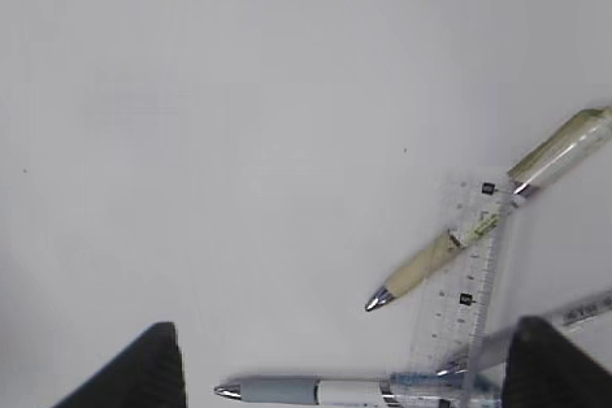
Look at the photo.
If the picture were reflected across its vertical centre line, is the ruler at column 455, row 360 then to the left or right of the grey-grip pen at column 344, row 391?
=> Left.
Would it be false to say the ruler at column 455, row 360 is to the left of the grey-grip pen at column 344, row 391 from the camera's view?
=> Yes.
